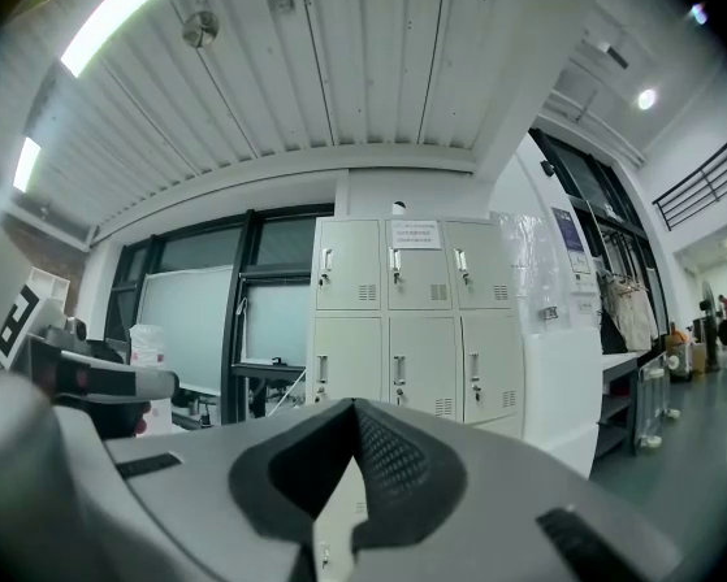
Seen from the camera, the point at (483, 409) lies at a depth of 0.6m.
In this image, the depth of the point at (393, 177) is roughly 1.5m.
The point at (191, 192) lies at roughly 1.5m from the camera.
For the point at (255, 133) versus the point at (366, 261), the deeper object is the point at (255, 133).
The range from the camera to the point at (464, 277) is 0.8m.
The 3D distance between the point at (366, 261) and the point at (483, 409) comes to 0.8m.
